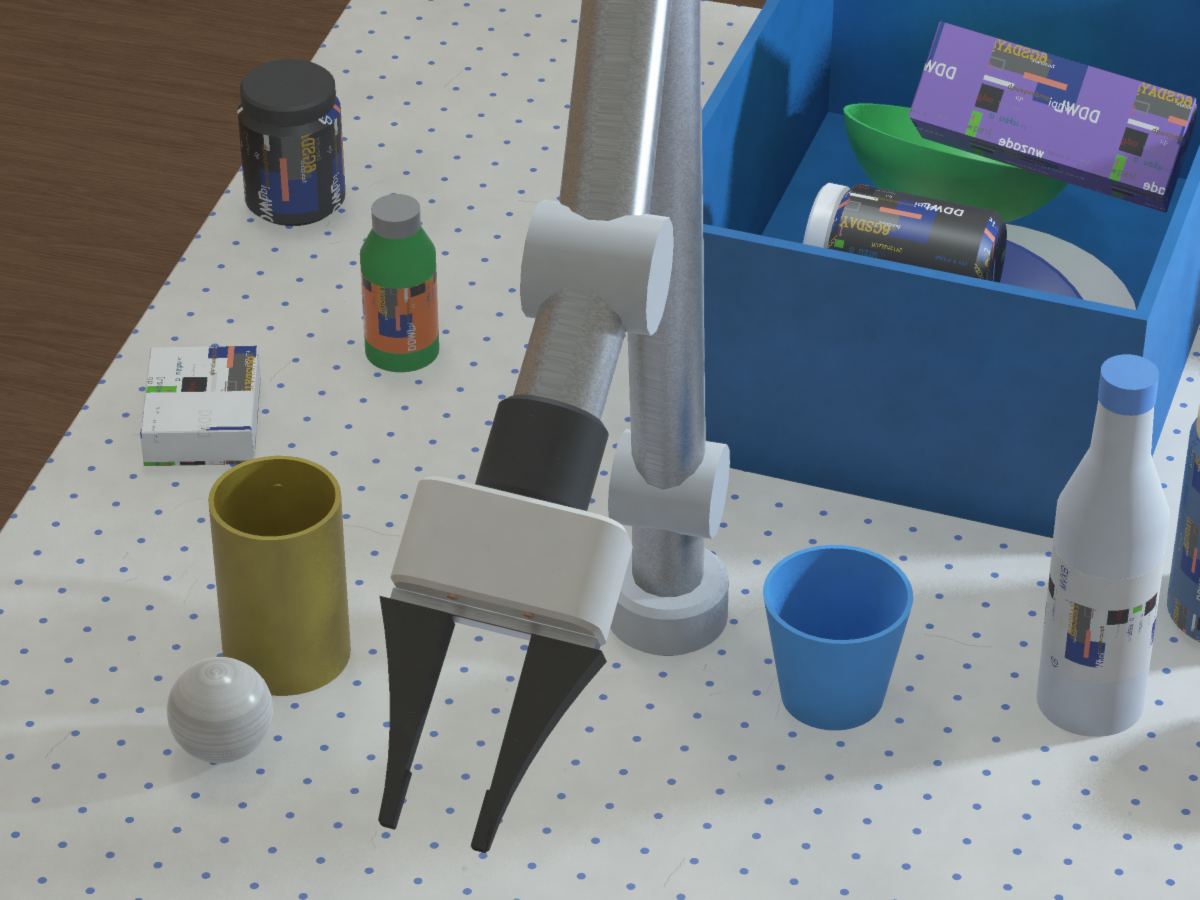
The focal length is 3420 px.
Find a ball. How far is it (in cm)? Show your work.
Position in the image: (219, 710)
Edges: (167, 710), (272, 710)
Size in pixels = 272 - 167 = 105 px
Actual size: about 5.6 cm
Depth = focal length * actual size / size in pixels = 3420 * 5.6 / 105 = 182.4 cm
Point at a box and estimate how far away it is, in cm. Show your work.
Position in the image: (200, 406)
Edges: (143, 406), (258, 406)
Size in pixels = 258 - 143 = 115 px
Actual size: about 7.0 cm
Depth = focal length * actual size / size in pixels = 3420 * 7.0 / 115 = 208.2 cm
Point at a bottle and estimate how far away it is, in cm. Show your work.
Position in the image: (1106, 564)
Edges: (1053, 538), (1164, 552)
Size in pixels = sqrt((1164 - 1053)^2 + (552 - 538)^2) = 112 px
Actual size: about 5.9 cm
Depth = focal length * actual size / size in pixels = 3420 * 5.9 / 112 = 180.2 cm
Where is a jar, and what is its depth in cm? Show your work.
Position in the image: (291, 142)
Edges: (286, 59), (295, 225)
Size in pixels = sqrt((295 - 286)^2 + (225 - 59)^2) = 166 px
Actual size: about 11.0 cm
Depth = focal length * actual size / size in pixels = 3420 * 11.0 / 166 = 226.6 cm
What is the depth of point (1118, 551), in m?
1.81
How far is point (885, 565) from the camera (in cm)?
189.0
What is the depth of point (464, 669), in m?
1.93
